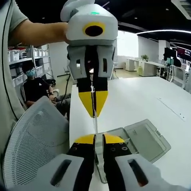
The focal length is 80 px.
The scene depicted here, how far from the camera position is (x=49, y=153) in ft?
0.676

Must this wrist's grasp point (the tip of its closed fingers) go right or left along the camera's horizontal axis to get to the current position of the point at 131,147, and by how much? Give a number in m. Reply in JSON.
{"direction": "right", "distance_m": 0.099}

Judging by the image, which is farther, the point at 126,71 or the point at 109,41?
the point at 126,71

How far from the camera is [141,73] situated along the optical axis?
359.4 centimetres

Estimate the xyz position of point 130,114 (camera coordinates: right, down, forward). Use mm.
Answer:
(172, 93, 383)

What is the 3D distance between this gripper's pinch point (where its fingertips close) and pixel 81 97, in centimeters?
6.4

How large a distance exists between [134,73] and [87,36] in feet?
15.125

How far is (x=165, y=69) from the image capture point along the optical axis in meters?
2.957

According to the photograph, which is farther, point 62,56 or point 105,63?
point 62,56

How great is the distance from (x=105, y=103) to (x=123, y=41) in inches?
192.62

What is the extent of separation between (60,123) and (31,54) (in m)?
2.400

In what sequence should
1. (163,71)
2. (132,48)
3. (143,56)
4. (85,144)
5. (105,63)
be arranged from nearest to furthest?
(85,144), (105,63), (163,71), (143,56), (132,48)

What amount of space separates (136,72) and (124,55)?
1234 mm

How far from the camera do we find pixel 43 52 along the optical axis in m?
2.881

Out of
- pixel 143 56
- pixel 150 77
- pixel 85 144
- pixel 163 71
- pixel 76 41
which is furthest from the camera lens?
pixel 143 56

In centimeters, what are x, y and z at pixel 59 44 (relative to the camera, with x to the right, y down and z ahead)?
(-188.4, -265.9, 347.2)

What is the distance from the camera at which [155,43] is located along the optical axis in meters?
3.938

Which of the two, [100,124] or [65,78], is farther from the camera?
[65,78]

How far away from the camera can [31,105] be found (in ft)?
0.769

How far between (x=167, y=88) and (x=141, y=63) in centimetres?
349.6

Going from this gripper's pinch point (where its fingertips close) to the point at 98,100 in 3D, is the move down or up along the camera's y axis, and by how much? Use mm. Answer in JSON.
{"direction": "up", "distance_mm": 49}

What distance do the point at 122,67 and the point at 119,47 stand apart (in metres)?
1.261

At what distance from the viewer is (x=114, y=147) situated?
0.074 metres

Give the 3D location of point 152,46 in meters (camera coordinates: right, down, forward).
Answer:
(3.872, -3.397, 4.045)

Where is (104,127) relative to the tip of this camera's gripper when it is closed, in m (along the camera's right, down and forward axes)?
(0.027, 0.075, 0.202)

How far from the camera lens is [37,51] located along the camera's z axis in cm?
230.3

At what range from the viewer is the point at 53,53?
3631 mm
